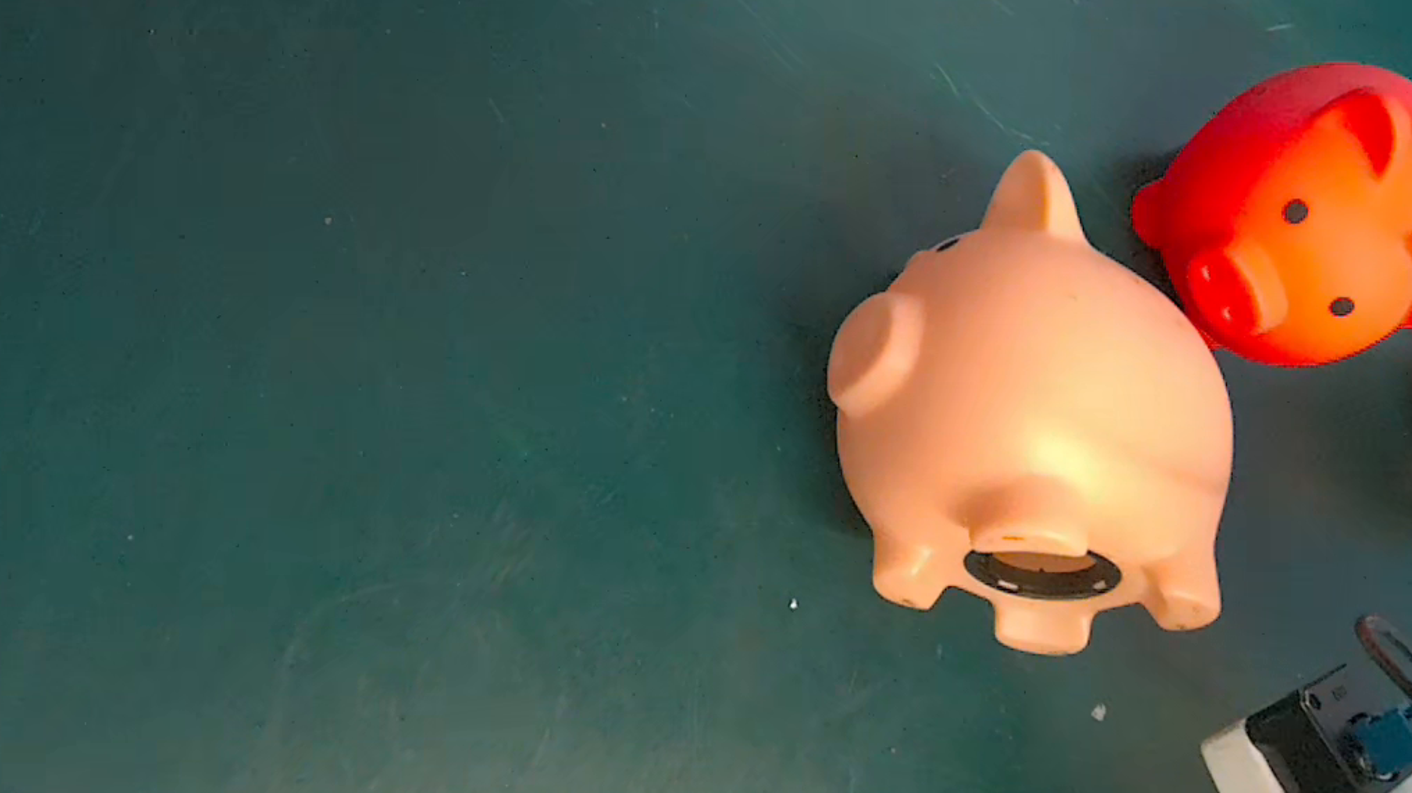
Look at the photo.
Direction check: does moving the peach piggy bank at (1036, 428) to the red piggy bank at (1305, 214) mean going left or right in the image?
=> Right.
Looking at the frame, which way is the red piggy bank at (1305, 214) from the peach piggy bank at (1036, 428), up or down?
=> Up.
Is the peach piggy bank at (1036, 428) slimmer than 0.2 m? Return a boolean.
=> True
